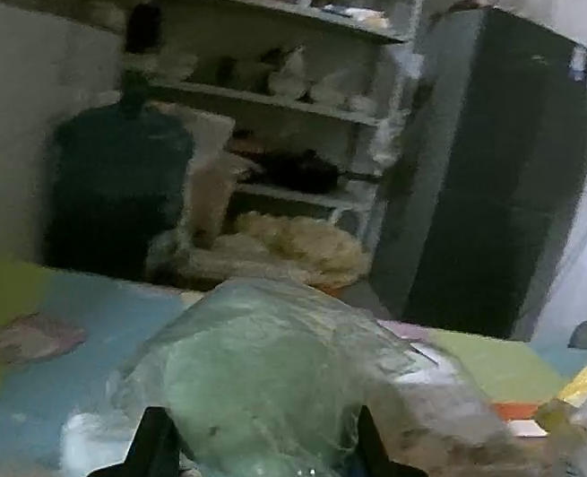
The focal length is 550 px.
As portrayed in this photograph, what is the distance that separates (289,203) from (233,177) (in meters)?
0.710

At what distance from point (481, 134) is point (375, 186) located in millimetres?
467

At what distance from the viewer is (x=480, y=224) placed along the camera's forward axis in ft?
6.919

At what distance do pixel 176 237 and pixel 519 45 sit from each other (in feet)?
4.948

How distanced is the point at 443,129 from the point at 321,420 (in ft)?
6.801

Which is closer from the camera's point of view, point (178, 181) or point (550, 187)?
point (178, 181)

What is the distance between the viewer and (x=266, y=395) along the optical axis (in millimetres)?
105

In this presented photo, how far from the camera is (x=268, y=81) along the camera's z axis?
2022mm

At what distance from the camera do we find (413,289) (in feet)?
7.023

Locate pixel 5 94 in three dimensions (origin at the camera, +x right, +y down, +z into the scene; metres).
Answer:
(-0.360, -0.189, 0.613)

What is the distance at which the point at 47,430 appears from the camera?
11.28 inches

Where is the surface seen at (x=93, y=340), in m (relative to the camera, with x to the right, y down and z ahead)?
(-0.153, 0.077, 0.396)

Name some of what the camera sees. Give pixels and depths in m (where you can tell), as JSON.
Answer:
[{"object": "water jug", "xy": [118, 191]}, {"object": "dark fridge", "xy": [498, 173], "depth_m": 2.048}]

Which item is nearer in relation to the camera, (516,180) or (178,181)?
(178,181)

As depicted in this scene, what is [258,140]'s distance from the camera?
7.379 ft

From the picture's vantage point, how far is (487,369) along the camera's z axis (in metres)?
0.501

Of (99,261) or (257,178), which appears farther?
(257,178)

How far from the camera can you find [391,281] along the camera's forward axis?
90.66 inches
